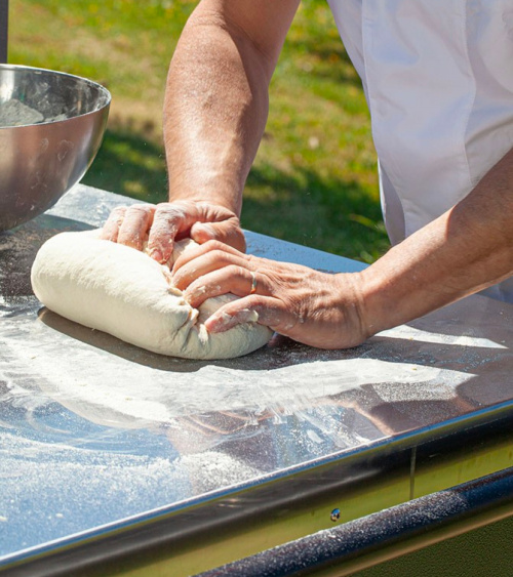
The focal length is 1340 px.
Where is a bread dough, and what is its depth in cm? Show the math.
Position in the image: (133, 298)
Edge pixels: (37, 257), (254, 349)
Size in the image = sqrt((254 - 37)^2 + (349 - 257)^2) = 236 px
True size ≈ 22.0 cm
Depth = focal length * true size / size in the image = 1340 * 22.0 / 236 = 124.9 cm
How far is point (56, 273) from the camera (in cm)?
127.9
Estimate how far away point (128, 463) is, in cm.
105.5
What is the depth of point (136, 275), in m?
1.252
